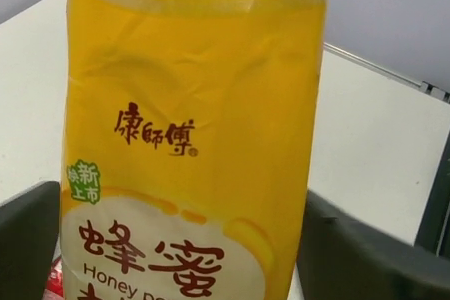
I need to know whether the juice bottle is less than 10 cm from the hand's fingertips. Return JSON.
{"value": true}
